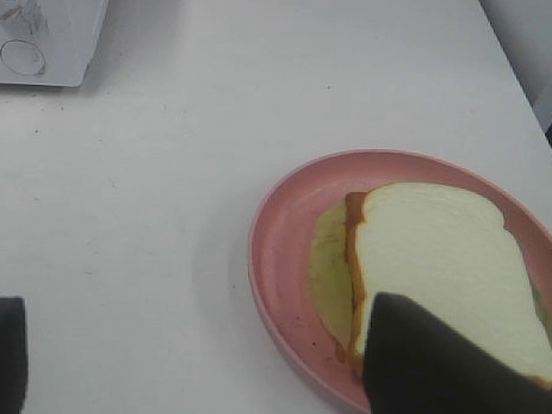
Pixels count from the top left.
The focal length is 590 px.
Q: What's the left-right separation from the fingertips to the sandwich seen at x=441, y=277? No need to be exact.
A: 6 inches to the right
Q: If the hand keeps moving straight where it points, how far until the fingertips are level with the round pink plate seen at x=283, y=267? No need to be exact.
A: 10 inches
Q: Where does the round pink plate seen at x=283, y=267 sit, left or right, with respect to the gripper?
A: right
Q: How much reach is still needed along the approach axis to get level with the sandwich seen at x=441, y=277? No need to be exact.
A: 8 inches
